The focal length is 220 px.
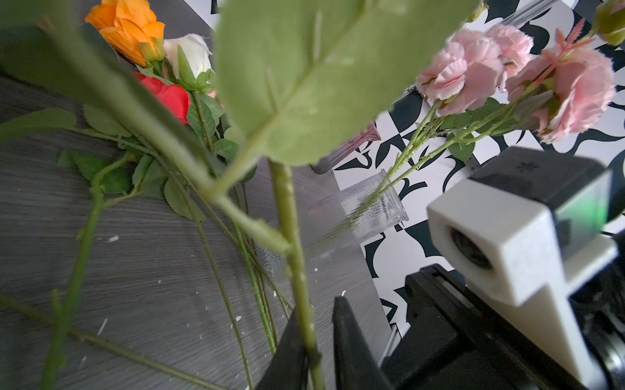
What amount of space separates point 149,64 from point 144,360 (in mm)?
265

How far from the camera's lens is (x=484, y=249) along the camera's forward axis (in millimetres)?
69

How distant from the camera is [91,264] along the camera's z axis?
0.15 meters

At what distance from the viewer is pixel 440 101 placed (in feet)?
0.74

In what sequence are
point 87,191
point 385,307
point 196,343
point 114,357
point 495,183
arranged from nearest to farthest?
1. point 495,183
2. point 114,357
3. point 87,191
4. point 196,343
5. point 385,307

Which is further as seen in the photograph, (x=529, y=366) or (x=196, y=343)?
(x=196, y=343)

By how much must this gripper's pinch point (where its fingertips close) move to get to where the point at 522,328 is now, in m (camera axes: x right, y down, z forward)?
(0.091, 0.009, 0.004)

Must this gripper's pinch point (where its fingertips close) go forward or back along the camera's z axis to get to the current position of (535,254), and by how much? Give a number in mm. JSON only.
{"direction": "back", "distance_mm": 28}

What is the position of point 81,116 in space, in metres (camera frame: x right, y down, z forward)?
(-0.204, -0.056, 0.186)

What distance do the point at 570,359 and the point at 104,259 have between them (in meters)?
0.27

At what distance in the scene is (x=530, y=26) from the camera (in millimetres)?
761

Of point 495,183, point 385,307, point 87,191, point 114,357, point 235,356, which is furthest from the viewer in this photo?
point 385,307

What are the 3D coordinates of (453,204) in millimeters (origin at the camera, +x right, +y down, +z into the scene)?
(51, 7, 84)

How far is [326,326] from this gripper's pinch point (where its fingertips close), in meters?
0.34

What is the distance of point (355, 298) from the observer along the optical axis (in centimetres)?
54.4

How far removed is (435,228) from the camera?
9.3cm

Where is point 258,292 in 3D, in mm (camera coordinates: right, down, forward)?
(-77, 124, 272)

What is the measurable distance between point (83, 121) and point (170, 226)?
108 mm

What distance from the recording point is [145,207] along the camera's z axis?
0.662 ft

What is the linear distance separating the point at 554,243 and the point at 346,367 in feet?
0.23

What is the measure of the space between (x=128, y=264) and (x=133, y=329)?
4.4 centimetres

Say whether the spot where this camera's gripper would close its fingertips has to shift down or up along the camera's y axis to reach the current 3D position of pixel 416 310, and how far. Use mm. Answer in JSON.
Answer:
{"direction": "down", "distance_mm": 24}

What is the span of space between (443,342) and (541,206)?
3.10 inches

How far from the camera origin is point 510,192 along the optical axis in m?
0.07

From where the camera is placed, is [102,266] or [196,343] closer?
[102,266]

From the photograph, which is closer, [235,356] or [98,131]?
[98,131]

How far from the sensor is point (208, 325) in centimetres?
20.7
